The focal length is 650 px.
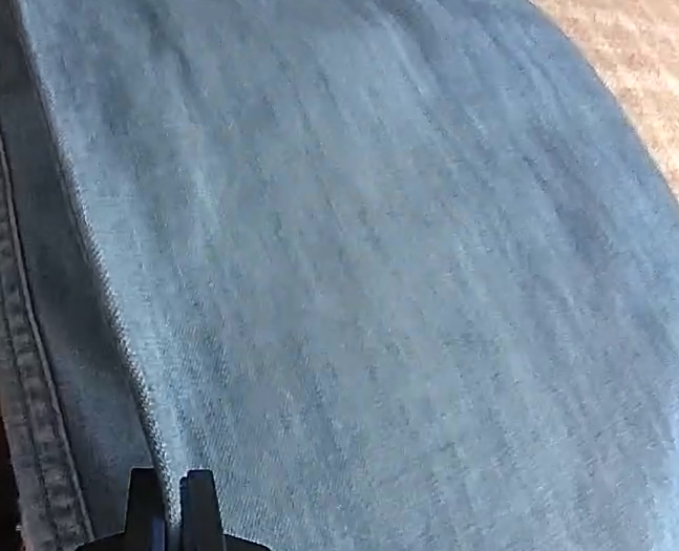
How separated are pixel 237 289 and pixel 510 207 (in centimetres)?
10.1

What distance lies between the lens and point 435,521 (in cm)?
14.9

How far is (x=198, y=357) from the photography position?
14.6 cm

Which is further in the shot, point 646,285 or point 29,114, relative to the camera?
point 646,285

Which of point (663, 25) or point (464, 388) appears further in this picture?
point (663, 25)

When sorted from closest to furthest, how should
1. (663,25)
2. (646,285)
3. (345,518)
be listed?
(345,518) → (646,285) → (663,25)

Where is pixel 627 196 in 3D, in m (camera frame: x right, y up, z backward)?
(0.115, 0.031, -0.238)

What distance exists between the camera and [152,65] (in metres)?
0.185

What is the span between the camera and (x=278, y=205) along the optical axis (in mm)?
178

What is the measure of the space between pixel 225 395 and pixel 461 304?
76mm

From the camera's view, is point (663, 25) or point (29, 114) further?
point (663, 25)

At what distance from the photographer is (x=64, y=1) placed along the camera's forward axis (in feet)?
0.606

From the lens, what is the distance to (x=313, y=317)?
166 millimetres

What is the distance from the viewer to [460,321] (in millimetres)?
182

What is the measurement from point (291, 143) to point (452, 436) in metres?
0.094

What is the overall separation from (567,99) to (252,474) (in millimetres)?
199

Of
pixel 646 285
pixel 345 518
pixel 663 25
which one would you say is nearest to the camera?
pixel 345 518

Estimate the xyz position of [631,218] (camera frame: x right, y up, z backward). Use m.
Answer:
(0.114, 0.022, -0.233)

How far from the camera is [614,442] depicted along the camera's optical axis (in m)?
0.180

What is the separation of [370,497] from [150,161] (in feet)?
0.339

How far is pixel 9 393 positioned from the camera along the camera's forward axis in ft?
0.421

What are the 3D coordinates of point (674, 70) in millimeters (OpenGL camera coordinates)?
(186, 106, -303)

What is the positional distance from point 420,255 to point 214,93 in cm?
7.7
